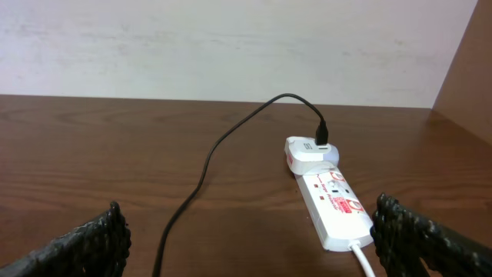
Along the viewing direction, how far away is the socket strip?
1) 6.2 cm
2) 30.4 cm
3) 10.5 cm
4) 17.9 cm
2

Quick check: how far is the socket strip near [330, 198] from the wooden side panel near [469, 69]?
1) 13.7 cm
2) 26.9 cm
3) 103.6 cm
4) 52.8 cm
4

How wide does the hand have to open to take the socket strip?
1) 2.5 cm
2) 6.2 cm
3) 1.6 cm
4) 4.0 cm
2

